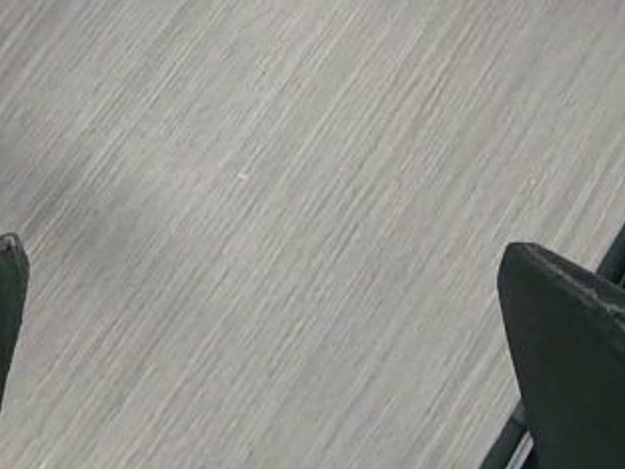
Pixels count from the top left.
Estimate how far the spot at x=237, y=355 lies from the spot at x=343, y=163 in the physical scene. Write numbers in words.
ninety-one millimetres
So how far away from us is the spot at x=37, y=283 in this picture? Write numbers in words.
two hundred ninety-three millimetres
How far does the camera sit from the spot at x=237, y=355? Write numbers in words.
three hundred twenty-seven millimetres
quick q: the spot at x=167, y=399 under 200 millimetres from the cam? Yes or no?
no
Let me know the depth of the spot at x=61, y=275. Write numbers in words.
two hundred ninety-six millimetres
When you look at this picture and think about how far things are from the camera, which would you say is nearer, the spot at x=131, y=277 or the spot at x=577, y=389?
the spot at x=577, y=389
